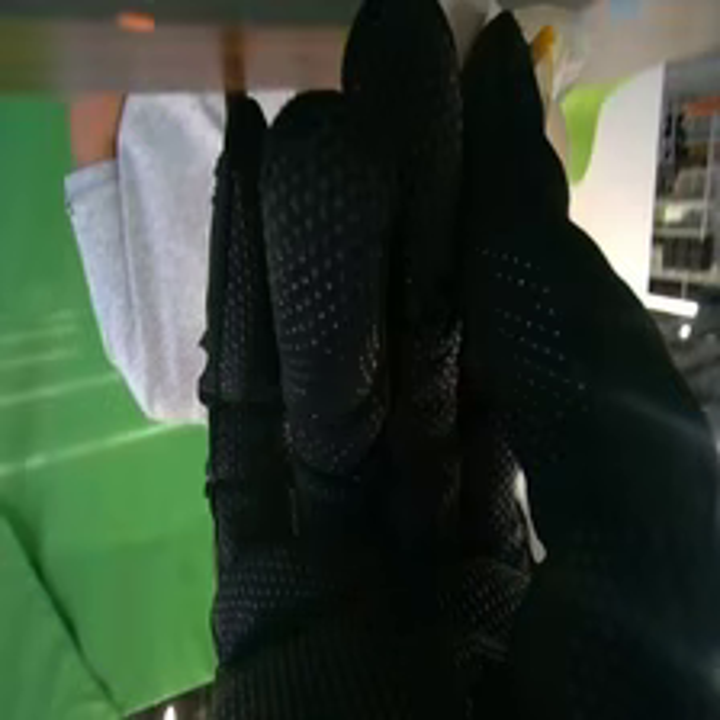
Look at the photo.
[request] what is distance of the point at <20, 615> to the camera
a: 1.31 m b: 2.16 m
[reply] a
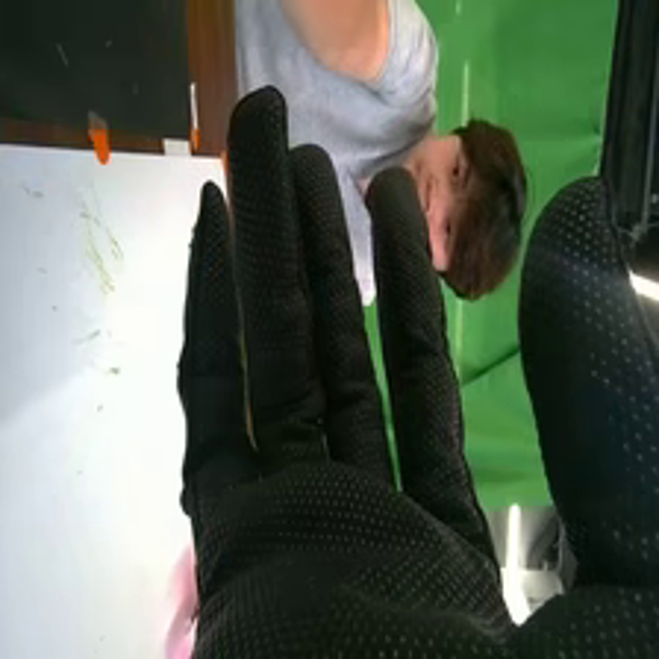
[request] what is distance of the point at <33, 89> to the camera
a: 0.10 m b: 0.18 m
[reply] b
